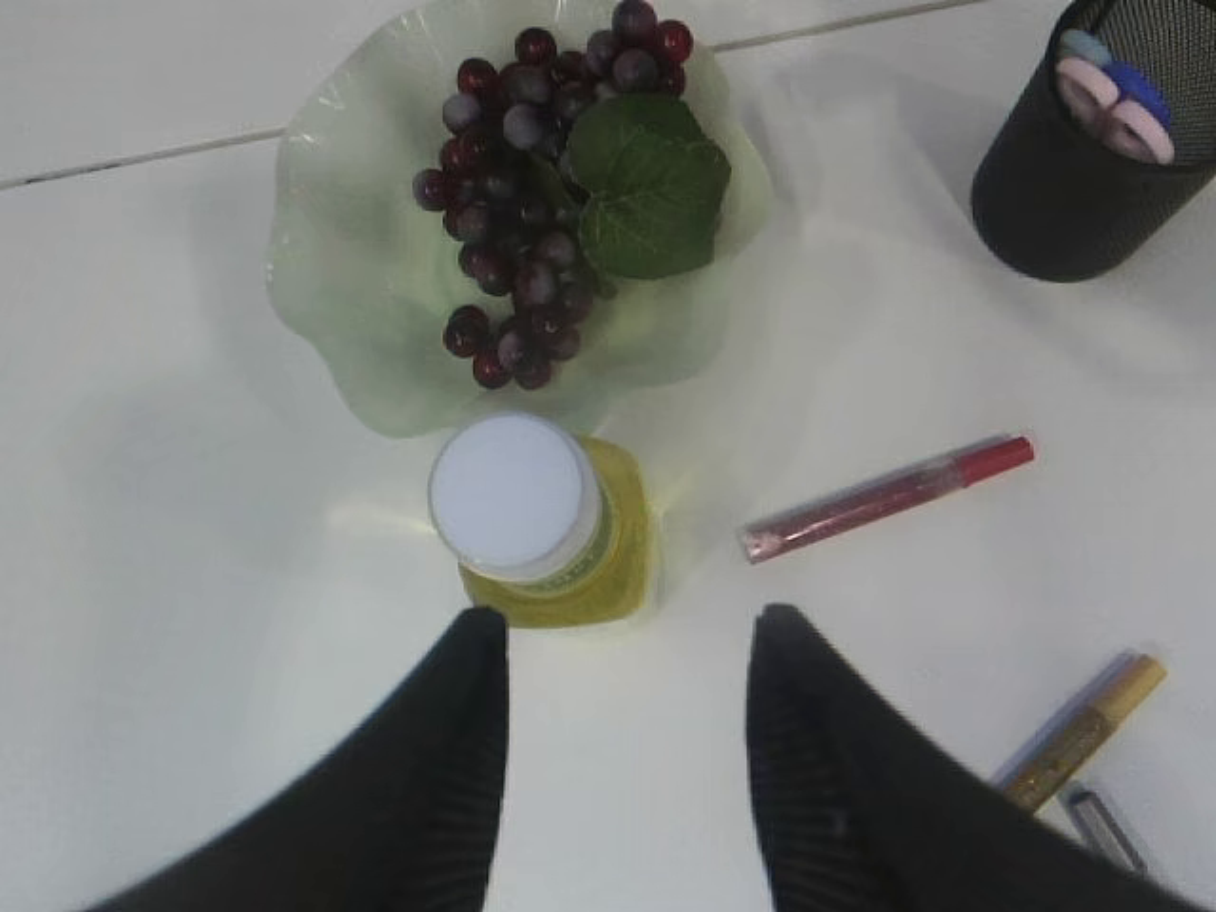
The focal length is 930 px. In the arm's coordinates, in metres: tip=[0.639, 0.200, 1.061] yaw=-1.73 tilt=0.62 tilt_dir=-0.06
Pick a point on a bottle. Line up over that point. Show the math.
Bottle: pixel (542, 517)
Going straight down, the gripper lands at: (663, 667)
Error right in the image ≈ -0.025 m
Error up in the image ≈ 0.035 m
Image right, in the arm's axes = (cos(yaw), sin(yaw)) = (cos(-1.73), sin(-1.73)) = (-0.159, -0.987)
Image up, in the arm's axes = (-sin(yaw), cos(yaw)) = (0.987, -0.159)
Move = error right × image right + error up × image up = -0.025 × (-0.159, -0.987) + 0.035 × (0.987, -0.159) = (0.039, 0.019) m
Goal = tip + move = (0.639, 0.200) + (0.039, 0.019) = (0.678, 0.219) m
Distance to move = √(0.039² + 0.019²) = 0.043 m
Lined up already (within 0.02 m)? 0.043 ≥ 0.02, so no
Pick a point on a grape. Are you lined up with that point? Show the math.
Grape: pixel (428, 181)
Going straight down, the gripper lands at: (663, 667)
Error right in the image ≈ -0.105 m
Error up in the image ≈ 0.212 m
Image right, in the arm's axes = (cos(yaw), sin(yaw)) = (cos(-1.73), sin(-1.73)) = (-0.159, -0.987)
Image up, in the arm's axes = (-sin(yaw), cos(yaw)) = (0.987, -0.159)
Move = error right × image right + error up × image up = -0.105 × (-0.159, -0.987) + 0.212 × (0.987, -0.159) = (0.226, 0.070) m
Goal = tip + move = (0.639, 0.200) + (0.226, 0.070) = (0.865, 0.270) m
Distance to move = √(0.226² + 0.070²) = 0.237 m
Lined up (within 0.02 m)? 0.237 ≥ 0.02, so no
